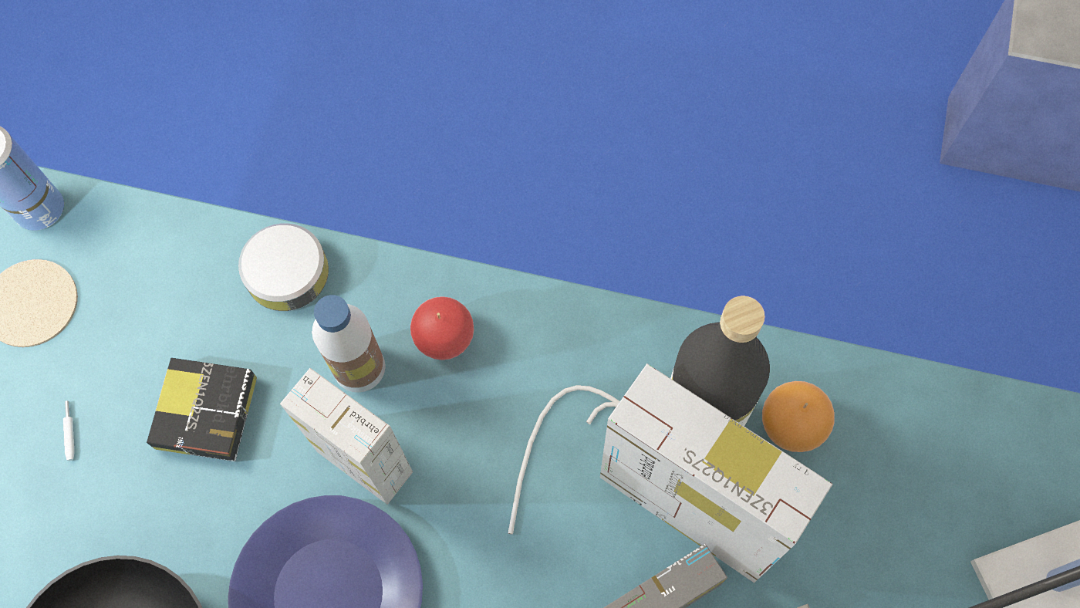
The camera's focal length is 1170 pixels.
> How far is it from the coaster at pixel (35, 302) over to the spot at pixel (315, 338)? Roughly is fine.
Straight line: 34 centimetres.
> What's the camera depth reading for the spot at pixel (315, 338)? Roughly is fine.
The camera is 105 centimetres from the spot at pixel (315, 338).
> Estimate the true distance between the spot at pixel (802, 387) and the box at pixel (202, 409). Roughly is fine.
Approximately 57 centimetres.
